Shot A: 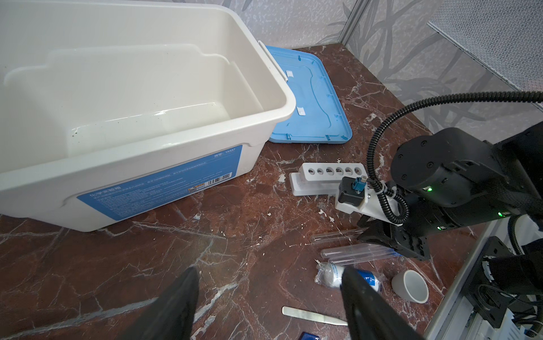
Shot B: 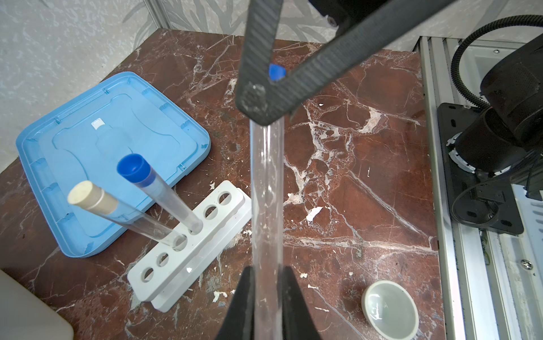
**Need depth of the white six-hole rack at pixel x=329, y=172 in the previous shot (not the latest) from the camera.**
Roughly 0.376 m

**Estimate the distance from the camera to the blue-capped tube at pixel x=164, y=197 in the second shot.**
Roughly 0.150 m

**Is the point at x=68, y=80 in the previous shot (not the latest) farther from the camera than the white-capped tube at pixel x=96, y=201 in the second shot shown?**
Yes

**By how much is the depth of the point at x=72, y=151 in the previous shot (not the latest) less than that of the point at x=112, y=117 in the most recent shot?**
0.075 m

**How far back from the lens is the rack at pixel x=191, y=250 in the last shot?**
Roughly 0.206 m

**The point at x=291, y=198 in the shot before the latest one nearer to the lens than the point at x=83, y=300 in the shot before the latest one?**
No

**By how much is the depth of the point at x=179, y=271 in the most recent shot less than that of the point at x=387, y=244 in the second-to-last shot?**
0.112 m

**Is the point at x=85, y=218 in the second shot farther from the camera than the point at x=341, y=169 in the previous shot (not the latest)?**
No

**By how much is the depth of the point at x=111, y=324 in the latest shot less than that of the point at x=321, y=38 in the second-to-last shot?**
0.515 m

